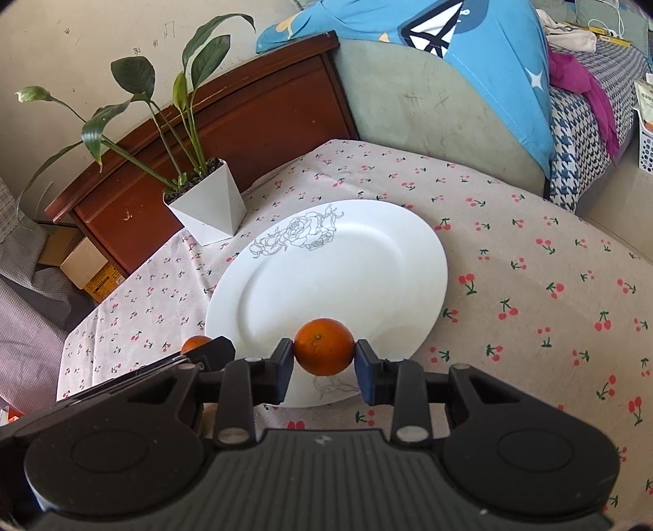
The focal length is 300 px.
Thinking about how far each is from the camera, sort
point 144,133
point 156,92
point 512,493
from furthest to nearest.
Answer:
point 156,92 → point 144,133 → point 512,493

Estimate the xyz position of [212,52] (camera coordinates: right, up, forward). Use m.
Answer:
(-0.138, 0.279, 0.289)

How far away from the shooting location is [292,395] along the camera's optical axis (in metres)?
0.18

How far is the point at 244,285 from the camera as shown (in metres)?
0.27

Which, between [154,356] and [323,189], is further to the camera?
[323,189]

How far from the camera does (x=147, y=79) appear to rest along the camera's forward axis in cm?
28.2

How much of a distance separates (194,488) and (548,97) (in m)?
0.37

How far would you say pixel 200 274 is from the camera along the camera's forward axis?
32.9 cm

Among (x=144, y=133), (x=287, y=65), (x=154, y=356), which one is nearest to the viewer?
(x=154, y=356)

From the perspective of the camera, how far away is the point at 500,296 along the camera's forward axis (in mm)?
181

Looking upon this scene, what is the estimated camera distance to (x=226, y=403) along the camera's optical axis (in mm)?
69

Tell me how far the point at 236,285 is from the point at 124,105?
0.19 m

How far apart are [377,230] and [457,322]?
4.30 inches

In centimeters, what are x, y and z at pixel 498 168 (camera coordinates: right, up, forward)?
(19.7, 11.9, 28.5)

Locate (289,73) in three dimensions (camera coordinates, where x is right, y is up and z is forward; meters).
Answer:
(-0.048, 0.291, 0.370)

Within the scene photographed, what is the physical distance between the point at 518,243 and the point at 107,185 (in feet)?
1.54

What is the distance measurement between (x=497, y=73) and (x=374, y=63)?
0.19 meters

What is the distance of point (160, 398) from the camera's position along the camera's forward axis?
2.83 inches

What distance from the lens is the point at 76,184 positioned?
28.8cm

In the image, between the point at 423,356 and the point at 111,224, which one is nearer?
the point at 423,356

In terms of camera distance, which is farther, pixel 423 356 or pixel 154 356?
pixel 154 356

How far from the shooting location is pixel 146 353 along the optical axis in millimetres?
273
